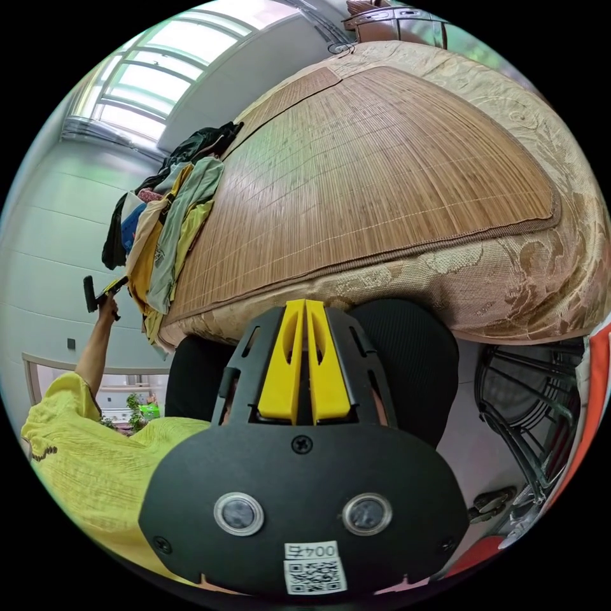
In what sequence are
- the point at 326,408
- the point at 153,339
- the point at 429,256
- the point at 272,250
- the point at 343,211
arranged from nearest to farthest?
the point at 326,408, the point at 429,256, the point at 343,211, the point at 272,250, the point at 153,339

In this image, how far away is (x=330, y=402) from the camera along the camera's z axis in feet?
0.204

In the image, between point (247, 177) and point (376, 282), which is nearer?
point (376, 282)

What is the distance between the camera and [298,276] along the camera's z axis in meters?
0.208

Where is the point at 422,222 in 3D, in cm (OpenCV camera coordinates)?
(10.9, -8.3, 13.6)

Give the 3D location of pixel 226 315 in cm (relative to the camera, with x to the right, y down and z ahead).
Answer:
(-14.8, 0.9, 30.3)

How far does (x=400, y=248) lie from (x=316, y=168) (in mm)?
201

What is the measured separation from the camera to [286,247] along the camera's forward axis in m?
0.229

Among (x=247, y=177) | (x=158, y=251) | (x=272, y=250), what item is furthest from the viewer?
(x=158, y=251)

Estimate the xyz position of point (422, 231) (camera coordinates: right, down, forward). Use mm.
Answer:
(107, -72, 135)

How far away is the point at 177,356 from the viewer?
407mm

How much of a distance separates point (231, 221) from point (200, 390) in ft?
1.293

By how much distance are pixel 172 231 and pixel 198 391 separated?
525 mm

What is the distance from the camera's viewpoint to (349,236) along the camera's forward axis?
0.587 feet

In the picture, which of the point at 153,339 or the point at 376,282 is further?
the point at 153,339

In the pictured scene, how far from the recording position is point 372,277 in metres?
0.161

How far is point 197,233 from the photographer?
0.486m

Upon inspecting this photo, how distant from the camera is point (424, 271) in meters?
0.134

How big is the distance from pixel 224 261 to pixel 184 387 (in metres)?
0.310

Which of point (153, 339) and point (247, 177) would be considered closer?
point (247, 177)

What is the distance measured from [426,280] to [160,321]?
87.2 centimetres

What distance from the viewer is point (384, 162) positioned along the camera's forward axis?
0.541ft

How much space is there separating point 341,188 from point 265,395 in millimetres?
238
